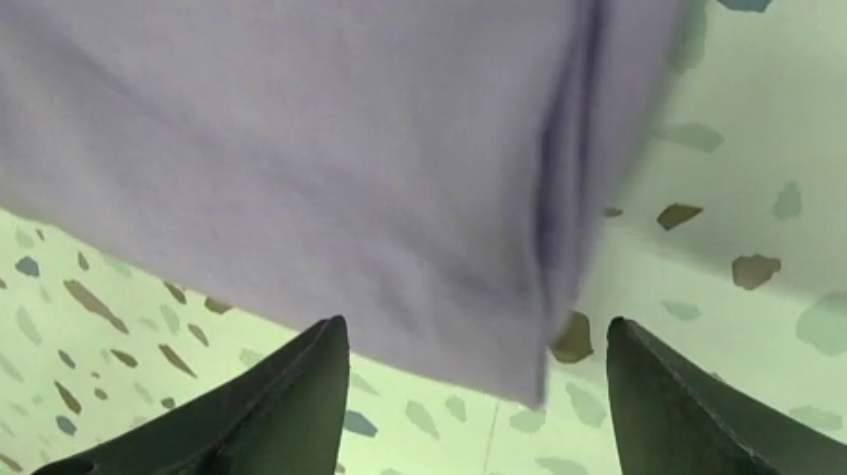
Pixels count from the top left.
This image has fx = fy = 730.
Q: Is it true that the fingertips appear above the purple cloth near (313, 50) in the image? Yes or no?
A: no
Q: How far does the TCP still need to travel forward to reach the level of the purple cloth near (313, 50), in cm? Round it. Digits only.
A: 6
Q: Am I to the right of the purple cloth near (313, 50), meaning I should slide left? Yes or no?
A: yes
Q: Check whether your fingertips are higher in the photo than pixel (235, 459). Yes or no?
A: yes
